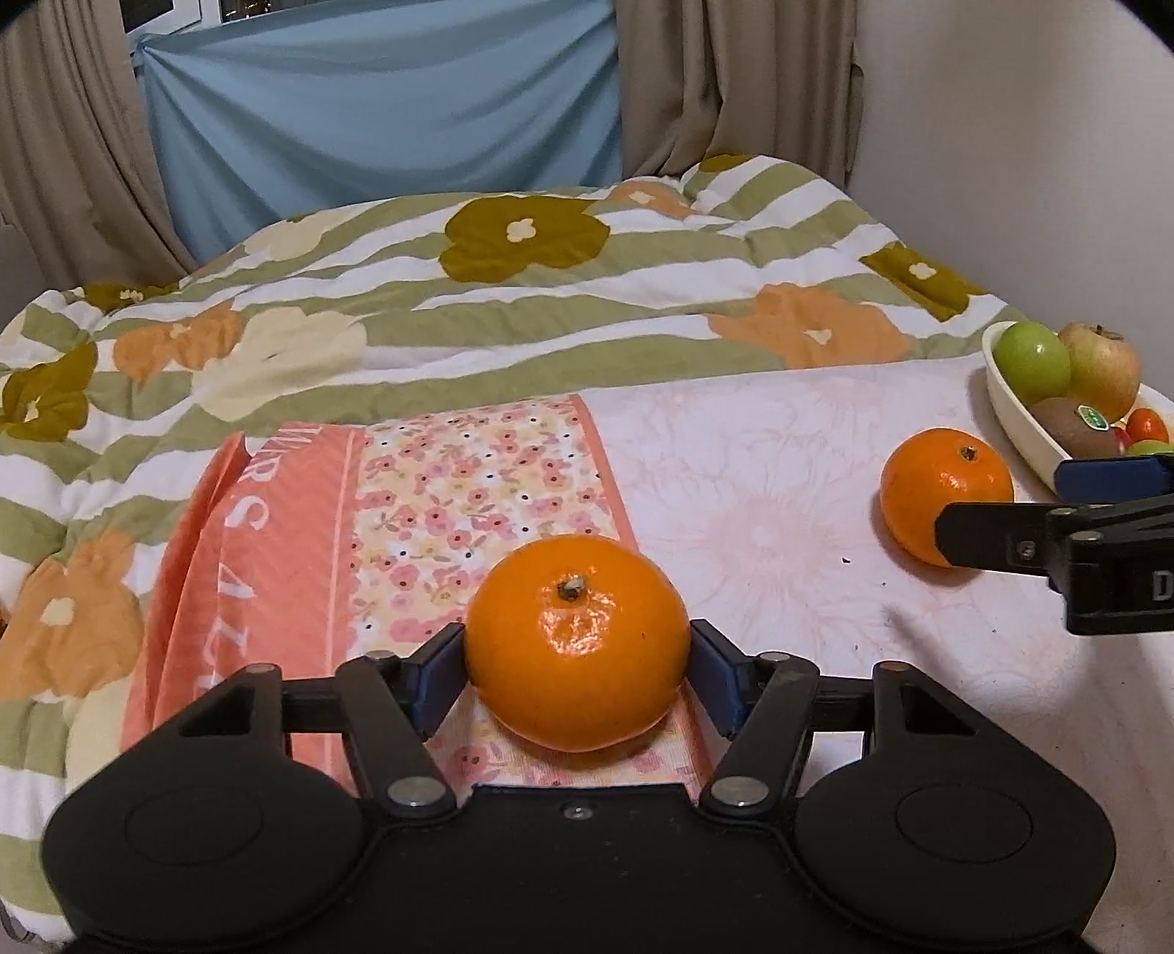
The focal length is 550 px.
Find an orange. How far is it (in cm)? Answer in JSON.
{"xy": [577, 627], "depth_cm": 12.6}
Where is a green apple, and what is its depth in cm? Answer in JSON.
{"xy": [1033, 362], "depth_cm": 22.3}
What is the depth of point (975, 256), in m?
0.877
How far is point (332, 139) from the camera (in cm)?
98.9
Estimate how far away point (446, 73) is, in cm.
95.6
